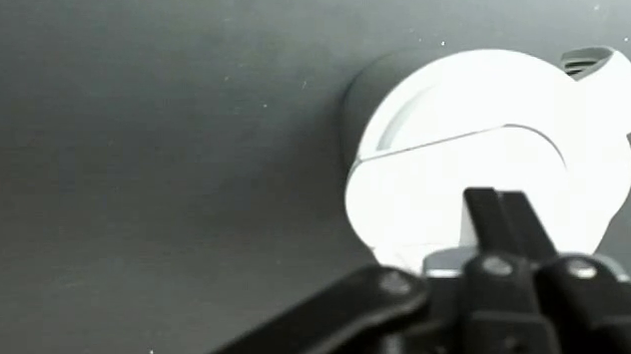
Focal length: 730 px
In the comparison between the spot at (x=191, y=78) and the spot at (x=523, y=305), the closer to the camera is the spot at (x=523, y=305).
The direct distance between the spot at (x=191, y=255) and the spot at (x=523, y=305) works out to 38.8 cm.
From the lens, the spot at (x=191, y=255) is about 48.3 cm away.
